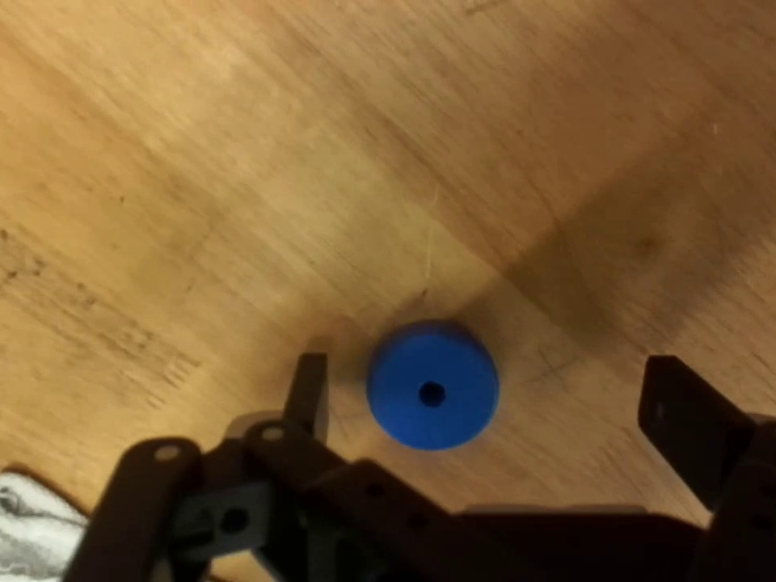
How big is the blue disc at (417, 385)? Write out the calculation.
Actual size ≈ 3.6 cm
Endpoints: (367, 385), (498, 385)
Apparent size = 498 - 367 = 131 px
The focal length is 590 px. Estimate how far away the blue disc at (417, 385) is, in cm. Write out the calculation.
Distance = focal length · actual size / apparent size = 590 · 3.6 / 131 = 16.2 cm
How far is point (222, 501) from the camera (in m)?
0.11
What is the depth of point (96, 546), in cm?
8.6
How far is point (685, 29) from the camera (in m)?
0.15
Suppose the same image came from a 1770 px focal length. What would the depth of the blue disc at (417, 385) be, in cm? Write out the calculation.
Distance = focal length · actual size / apparent size = 1770 · 3.6 / 131 = 48.6 cm
